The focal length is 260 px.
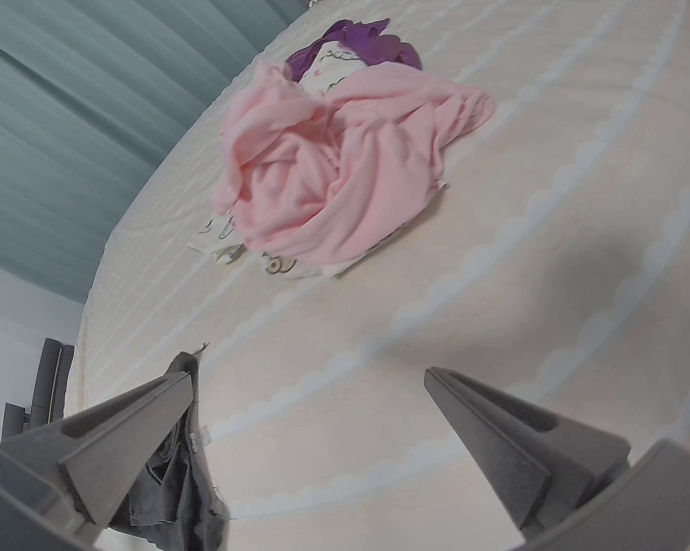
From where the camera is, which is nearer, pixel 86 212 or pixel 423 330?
pixel 423 330

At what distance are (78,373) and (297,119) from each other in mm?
990

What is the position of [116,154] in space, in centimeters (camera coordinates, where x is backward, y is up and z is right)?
(-101.0, 68.5, -130.1)

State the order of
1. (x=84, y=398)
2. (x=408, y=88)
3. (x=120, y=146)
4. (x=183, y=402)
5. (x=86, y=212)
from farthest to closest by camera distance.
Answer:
(x=86, y=212)
(x=120, y=146)
(x=84, y=398)
(x=408, y=88)
(x=183, y=402)

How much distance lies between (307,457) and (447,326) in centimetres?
13.2

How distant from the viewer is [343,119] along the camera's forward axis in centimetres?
17.9

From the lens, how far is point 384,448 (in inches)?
5.74

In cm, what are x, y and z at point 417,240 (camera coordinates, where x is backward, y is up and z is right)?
(-18.7, 2.5, 5.3)

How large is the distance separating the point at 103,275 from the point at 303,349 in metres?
1.163

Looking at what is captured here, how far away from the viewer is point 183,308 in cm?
32.2

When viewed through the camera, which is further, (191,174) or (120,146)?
(120,146)

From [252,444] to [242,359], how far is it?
0.078 metres

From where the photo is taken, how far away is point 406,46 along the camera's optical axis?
0.252m

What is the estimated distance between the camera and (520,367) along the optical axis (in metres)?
0.127

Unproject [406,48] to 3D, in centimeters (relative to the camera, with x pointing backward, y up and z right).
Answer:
(-25.0, 27.9, 8.9)

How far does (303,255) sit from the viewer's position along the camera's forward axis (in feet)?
0.632

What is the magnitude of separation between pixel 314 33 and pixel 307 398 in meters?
0.804

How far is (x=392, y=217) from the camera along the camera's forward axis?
0.558 ft

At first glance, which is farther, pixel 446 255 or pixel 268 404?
pixel 268 404

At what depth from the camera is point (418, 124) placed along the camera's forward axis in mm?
183

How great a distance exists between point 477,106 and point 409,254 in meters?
0.142

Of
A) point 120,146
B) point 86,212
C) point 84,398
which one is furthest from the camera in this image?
point 86,212

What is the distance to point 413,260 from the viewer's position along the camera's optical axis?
7.22 inches
